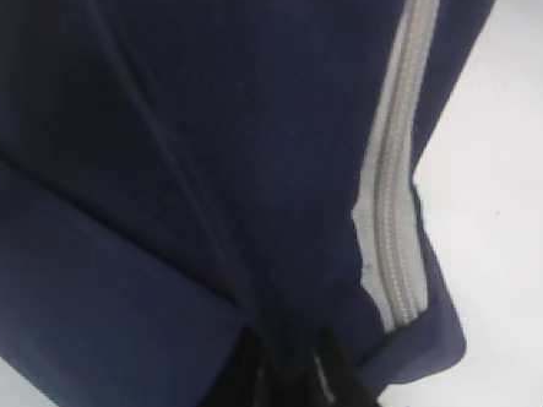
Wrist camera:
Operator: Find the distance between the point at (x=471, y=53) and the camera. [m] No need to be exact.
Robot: 0.34m
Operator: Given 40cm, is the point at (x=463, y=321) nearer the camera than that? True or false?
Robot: true
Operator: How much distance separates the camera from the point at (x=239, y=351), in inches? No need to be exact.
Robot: 4in
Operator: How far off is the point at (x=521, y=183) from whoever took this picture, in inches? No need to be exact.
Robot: 12in
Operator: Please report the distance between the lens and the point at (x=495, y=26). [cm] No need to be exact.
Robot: 34cm
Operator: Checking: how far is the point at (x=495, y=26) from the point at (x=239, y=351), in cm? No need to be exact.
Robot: 30cm
